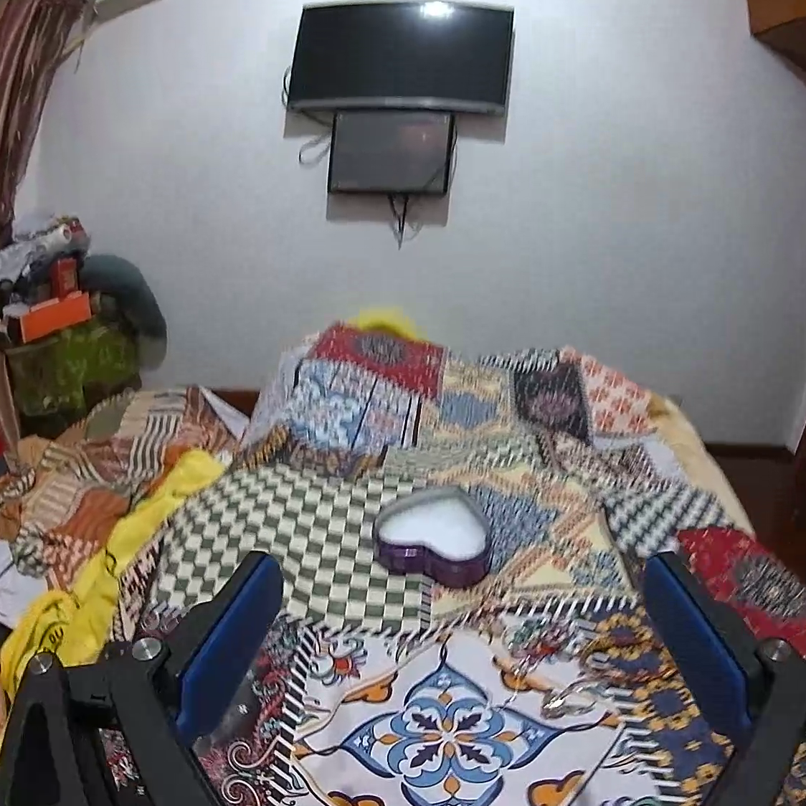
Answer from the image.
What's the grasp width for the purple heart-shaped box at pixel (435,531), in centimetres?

Around 9.8 centimetres across.

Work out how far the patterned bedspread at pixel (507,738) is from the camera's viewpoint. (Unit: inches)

The depth is 7.6 inches.

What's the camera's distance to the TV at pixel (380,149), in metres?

1.203 metres.

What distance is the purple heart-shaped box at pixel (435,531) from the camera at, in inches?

Looks like 14.4 inches.

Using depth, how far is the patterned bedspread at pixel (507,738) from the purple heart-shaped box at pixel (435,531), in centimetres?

Looks like 19.6 centimetres.

